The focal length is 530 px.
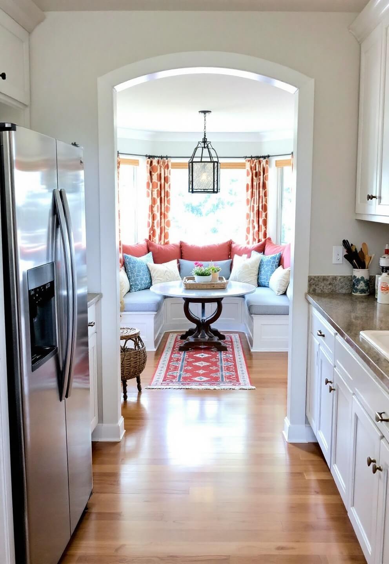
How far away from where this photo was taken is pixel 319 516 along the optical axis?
2512 mm

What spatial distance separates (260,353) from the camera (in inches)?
218

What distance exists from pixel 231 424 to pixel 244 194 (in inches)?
184

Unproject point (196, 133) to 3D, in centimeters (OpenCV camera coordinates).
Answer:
(2, -209, 747)

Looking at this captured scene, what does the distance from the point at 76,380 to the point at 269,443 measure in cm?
150

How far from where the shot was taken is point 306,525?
2432 millimetres

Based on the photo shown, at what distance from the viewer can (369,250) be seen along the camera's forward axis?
3.26 m

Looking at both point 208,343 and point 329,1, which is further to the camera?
point 208,343

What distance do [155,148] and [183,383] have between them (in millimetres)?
4034

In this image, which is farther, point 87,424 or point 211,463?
point 211,463

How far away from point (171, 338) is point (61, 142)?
4.19m

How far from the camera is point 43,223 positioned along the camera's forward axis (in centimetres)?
194

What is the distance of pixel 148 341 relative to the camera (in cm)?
570

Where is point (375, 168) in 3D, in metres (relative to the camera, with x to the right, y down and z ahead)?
(0.95, -0.60, 2.80)

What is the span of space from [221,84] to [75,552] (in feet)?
12.2

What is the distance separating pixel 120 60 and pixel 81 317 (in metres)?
1.59

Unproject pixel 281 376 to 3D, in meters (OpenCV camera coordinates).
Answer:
(0.77, 0.84, 4.71)

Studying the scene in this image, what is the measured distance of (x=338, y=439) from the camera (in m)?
2.45

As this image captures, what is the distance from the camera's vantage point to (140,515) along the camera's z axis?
2.52 meters

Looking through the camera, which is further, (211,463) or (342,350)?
(211,463)

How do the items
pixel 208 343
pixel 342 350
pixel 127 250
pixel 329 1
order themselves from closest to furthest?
pixel 342 350, pixel 329 1, pixel 208 343, pixel 127 250

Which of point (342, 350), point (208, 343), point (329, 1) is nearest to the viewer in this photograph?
point (342, 350)

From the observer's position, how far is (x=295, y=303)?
129 inches
